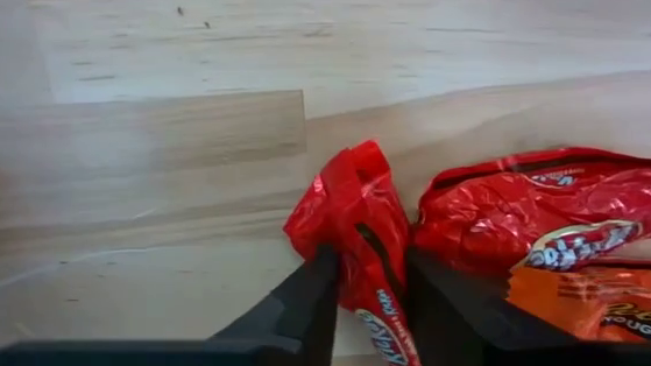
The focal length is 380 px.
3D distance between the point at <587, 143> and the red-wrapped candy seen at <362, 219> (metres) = 0.072
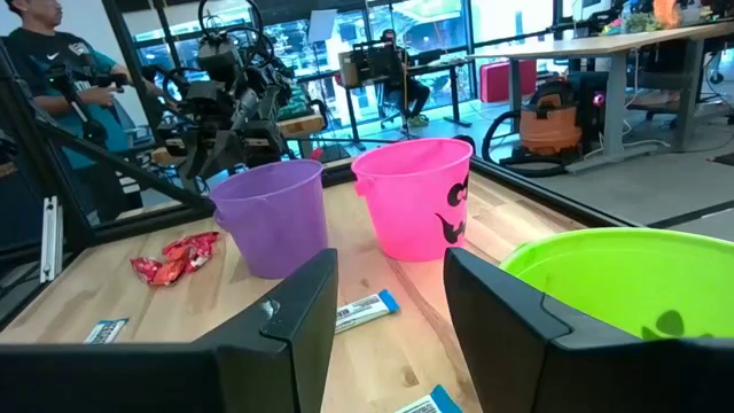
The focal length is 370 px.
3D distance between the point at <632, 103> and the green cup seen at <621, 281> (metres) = 3.440
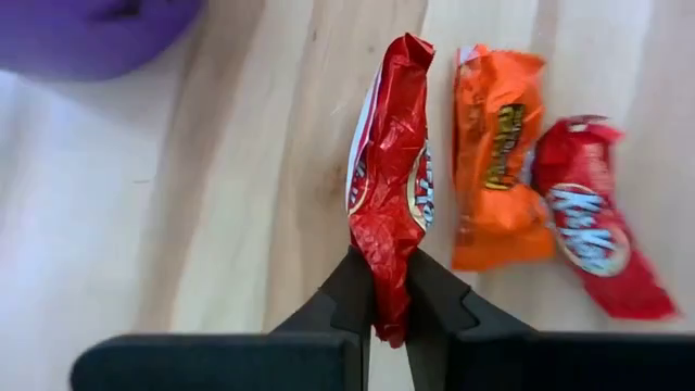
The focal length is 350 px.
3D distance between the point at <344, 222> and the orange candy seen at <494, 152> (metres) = 0.059
